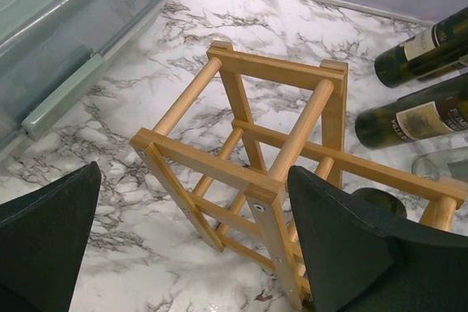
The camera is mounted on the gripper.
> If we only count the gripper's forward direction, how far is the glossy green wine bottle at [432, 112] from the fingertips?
224 mm
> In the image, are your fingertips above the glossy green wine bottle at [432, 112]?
no
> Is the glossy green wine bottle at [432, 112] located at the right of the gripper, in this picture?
yes
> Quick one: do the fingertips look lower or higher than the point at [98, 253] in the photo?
higher
